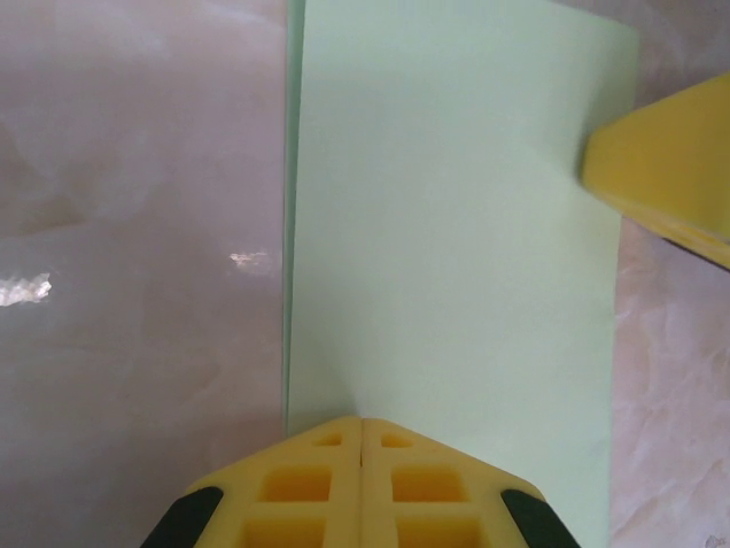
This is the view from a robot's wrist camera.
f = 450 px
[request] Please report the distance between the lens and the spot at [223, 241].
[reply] 80mm.
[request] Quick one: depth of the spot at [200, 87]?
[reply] 77mm.
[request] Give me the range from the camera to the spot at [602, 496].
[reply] 133mm.
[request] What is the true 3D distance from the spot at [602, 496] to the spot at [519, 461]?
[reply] 38mm.
